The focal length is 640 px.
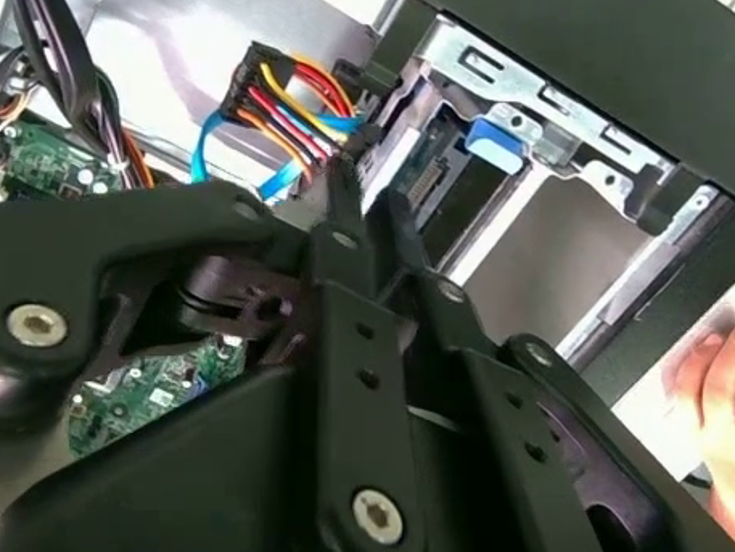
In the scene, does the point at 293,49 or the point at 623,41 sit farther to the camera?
the point at 293,49

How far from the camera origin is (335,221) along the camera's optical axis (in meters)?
0.132

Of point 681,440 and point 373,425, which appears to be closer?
point 373,425

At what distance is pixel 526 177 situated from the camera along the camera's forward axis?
199 millimetres

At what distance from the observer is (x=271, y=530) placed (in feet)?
0.216

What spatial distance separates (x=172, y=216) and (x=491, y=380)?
5.5cm

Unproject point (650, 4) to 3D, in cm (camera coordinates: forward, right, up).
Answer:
(15.8, 6.9, 6.7)

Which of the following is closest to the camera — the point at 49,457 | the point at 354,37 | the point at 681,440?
the point at 49,457

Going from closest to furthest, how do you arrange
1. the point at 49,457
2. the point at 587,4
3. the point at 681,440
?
the point at 49,457, the point at 587,4, the point at 681,440

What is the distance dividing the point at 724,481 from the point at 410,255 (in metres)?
0.410

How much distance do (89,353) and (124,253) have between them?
0.066 feet

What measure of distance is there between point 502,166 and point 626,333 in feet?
0.221

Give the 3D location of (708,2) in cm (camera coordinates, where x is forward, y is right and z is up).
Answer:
(16.0, 8.3, 6.7)

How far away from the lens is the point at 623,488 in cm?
10.3

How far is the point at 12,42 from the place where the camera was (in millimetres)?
229

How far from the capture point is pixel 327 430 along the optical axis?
72 millimetres

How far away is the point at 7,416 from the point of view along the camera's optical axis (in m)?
0.064

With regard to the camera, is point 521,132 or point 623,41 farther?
point 521,132

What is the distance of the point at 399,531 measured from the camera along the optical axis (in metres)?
0.065

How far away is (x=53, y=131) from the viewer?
12.58 inches

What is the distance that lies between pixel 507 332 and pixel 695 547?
19.9cm

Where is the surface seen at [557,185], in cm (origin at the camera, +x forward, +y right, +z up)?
(30.0, 8.7, 4.2)
